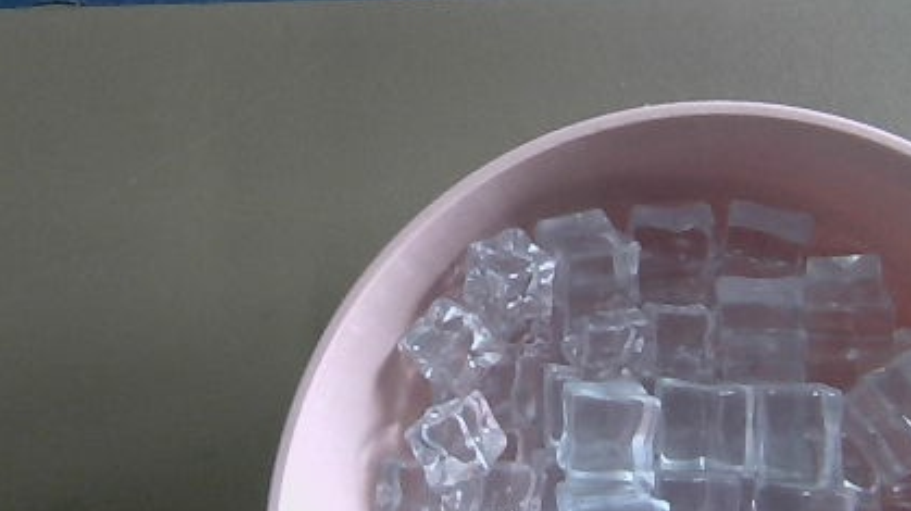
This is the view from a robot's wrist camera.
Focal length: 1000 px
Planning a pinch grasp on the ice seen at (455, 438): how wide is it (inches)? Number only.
0.9
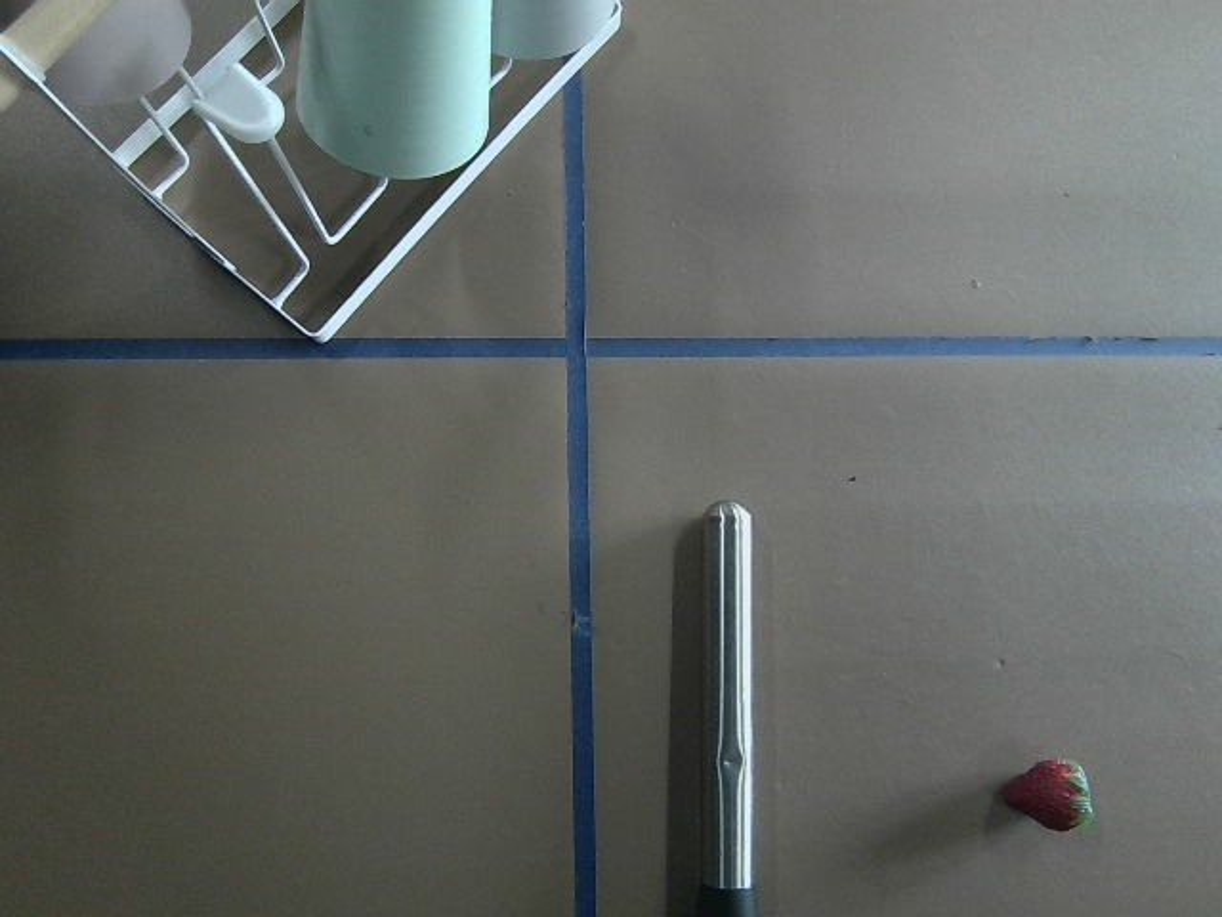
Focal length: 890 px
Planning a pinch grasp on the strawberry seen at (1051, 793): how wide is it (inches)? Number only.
1.4
